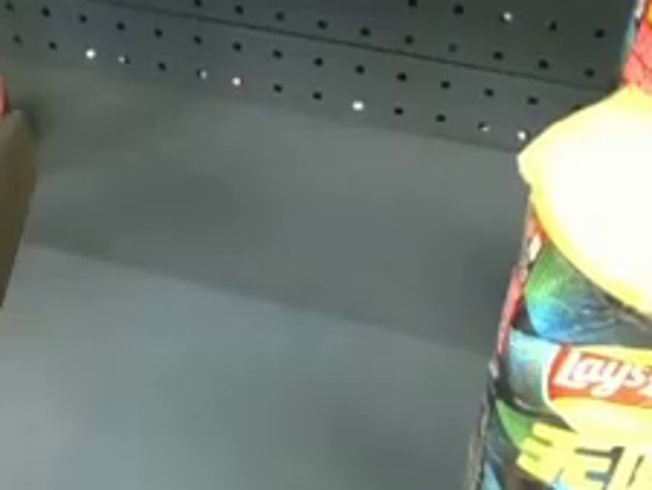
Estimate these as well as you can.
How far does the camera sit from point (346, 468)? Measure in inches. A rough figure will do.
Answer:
16in
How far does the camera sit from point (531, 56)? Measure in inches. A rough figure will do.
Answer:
20in
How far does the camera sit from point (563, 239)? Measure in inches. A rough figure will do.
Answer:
7in
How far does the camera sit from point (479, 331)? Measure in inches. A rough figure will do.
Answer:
18in
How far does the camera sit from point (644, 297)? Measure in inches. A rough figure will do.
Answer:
7in
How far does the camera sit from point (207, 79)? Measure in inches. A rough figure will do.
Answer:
23in
